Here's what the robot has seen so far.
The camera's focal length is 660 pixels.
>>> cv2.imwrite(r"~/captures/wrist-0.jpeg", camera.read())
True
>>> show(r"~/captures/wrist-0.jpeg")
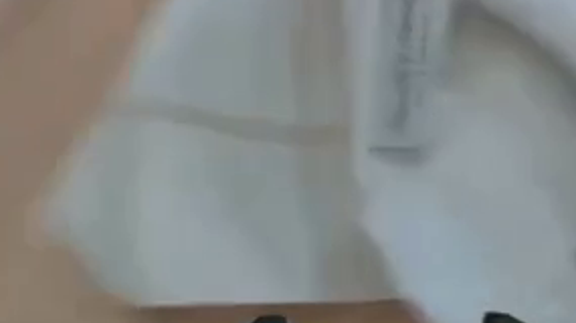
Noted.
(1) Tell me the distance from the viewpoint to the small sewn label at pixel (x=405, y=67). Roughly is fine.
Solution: 20 cm
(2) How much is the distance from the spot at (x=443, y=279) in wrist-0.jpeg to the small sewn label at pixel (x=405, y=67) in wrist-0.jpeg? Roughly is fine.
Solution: 7 cm
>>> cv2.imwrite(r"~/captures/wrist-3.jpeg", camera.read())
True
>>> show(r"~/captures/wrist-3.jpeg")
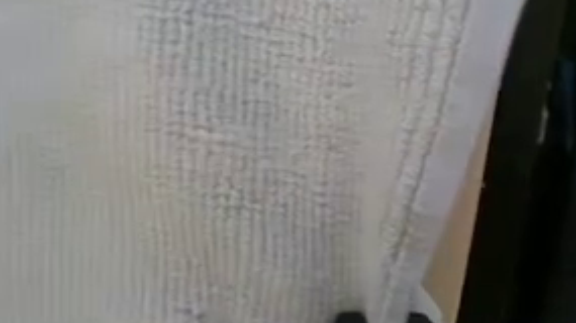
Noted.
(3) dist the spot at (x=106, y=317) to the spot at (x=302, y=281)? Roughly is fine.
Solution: 3 cm
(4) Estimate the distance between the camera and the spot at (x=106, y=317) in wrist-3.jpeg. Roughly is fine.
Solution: 11 cm
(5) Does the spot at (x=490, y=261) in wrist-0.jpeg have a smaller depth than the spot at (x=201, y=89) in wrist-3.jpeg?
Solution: no
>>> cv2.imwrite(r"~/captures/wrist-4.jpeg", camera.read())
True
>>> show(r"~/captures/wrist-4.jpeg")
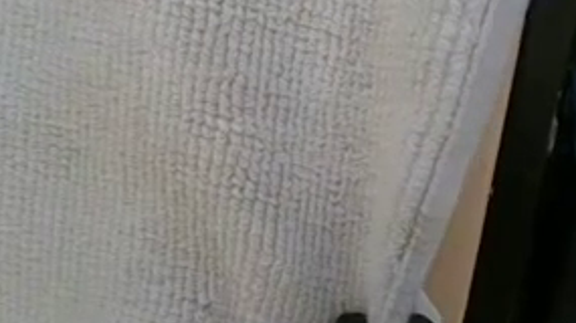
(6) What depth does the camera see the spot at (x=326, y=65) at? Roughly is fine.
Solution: 10 cm
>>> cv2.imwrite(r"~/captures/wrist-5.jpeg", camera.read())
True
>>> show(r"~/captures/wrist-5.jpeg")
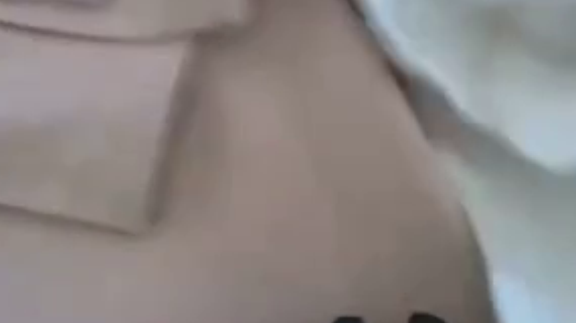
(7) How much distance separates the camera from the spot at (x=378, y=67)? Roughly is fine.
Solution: 12 cm
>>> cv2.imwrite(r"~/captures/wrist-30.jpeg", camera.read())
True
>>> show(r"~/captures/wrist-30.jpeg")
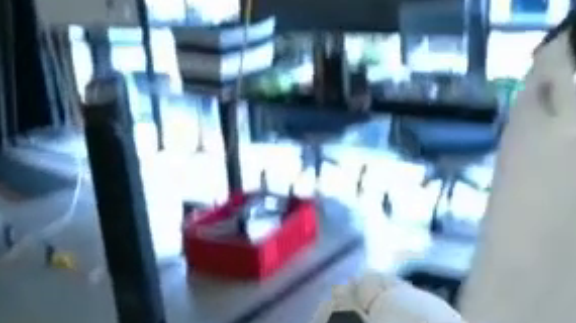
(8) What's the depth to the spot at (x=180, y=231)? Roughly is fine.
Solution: 330 cm
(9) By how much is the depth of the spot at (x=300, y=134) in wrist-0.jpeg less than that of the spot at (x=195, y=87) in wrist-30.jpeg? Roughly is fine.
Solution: 256 cm
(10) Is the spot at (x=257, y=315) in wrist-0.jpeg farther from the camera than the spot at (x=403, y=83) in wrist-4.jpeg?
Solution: yes
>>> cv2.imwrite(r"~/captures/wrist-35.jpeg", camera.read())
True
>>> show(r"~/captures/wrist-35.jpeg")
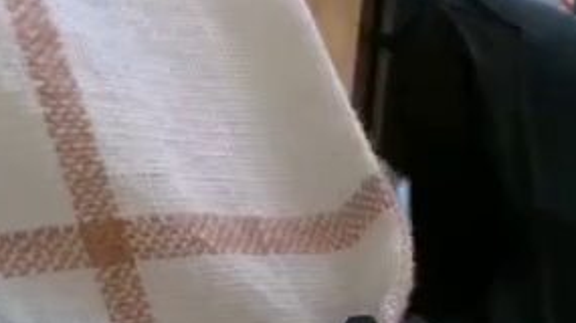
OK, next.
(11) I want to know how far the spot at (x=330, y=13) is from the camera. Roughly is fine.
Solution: 25 cm
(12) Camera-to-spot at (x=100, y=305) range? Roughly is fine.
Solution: 14 cm
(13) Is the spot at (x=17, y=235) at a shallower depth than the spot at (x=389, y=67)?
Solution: yes
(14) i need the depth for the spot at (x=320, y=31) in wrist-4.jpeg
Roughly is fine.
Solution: 10 cm
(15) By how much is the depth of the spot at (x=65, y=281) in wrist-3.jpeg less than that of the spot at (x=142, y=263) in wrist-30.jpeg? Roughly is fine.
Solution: 191 cm
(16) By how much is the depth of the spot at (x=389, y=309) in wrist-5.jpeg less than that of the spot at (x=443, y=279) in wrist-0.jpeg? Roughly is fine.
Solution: 7 cm
